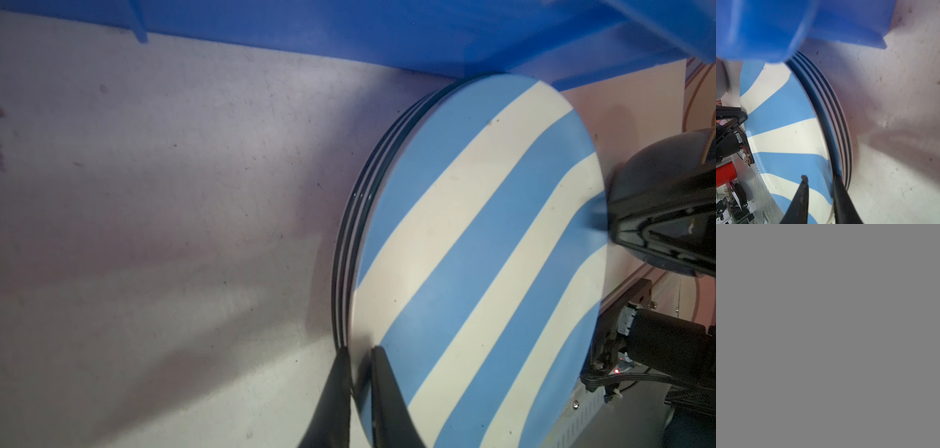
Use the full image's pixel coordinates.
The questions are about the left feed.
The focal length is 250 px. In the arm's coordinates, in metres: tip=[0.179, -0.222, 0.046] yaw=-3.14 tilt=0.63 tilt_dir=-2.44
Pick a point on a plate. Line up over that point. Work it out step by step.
Plate: at (477, 252)
Going straight down, the gripper lands at: (319, 321)
Offset right in the picture ≈ 0.067 m
Offset up in the picture ≈ 0.034 m
Picture right, in the arm's axes = (cos(yaw), sin(yaw)) = (cos(-3.14), sin(-3.14)) = (-1.000, -0.002)
Picture up, in the arm's axes = (-sin(yaw), cos(yaw)) = (0.002, -1.000)
Move = offset right · picture right + offset up · picture up = 0.067 · (-1.000, -0.002) + 0.034 · (0.002, -1.000) = (-0.067, -0.034) m
Goal = tip + move = (0.179, -0.222) + (-0.067, -0.034) = (0.112, -0.256) m
Distance to move = √((-0.067)² + (-0.034)²) = 0.075 m
Lined up before the move (within 0.02 m)? 0.075 ≥ 0.02, so no
